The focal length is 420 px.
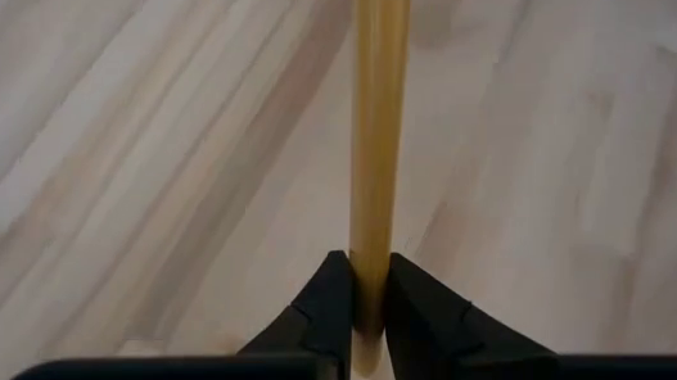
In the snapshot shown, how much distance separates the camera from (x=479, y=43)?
0.330 meters

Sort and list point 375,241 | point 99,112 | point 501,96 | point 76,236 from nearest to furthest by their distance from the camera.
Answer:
point 375,241 → point 76,236 → point 99,112 → point 501,96

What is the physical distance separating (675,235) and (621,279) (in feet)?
0.188

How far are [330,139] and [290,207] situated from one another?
5.6 centimetres

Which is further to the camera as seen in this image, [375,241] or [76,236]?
[76,236]

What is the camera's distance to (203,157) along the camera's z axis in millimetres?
272

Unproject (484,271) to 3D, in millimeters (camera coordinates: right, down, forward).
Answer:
(95, 53, 270)

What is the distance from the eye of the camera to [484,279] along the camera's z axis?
26.9 centimetres

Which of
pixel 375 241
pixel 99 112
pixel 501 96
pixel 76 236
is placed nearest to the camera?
pixel 375 241

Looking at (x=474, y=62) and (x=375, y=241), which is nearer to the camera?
(x=375, y=241)

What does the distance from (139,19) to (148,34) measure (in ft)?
0.046

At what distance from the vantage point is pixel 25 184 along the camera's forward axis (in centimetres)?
25.3

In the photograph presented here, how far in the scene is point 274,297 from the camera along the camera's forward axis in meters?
0.249

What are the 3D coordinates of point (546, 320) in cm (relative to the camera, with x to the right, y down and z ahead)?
(13.3, 8.4, 26.5)

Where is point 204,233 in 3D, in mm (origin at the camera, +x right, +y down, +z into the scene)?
(-83, 27, 257)

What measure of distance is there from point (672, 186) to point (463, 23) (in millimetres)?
198

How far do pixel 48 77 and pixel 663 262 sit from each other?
0.440 m

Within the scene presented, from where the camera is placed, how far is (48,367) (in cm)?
3.4

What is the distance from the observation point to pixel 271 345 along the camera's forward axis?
0.060 metres

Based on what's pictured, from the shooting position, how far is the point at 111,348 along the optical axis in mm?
229

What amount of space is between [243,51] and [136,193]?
0.125m

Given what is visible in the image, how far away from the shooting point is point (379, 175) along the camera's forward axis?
7.9 cm

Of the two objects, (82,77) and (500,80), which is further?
(500,80)
